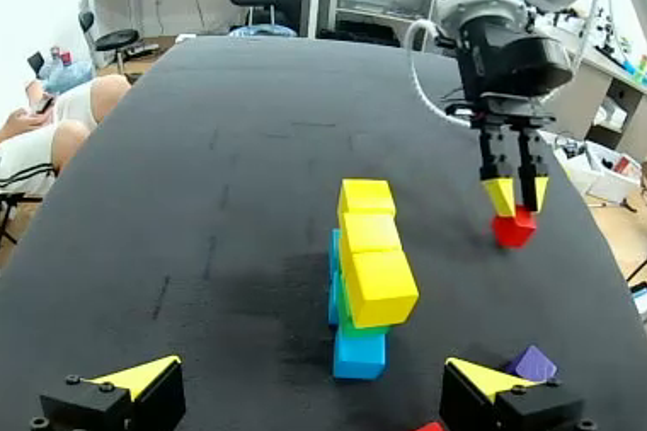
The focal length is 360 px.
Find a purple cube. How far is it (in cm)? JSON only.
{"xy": [530, 365], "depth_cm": 21.1}
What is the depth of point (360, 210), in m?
0.22
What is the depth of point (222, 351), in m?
0.24
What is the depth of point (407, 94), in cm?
53.7
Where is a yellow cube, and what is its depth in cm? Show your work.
Pixel: (380, 283)
Endpoints: (371, 253), (390, 324)
Apparent size = √((390 − 371)² + (324 − 253)²) = 73 px
True size ≈ 4.0 cm
Distance from the camera = focal length × true size / apparent size = 360 × 4.0 / 73 = 19.7 cm
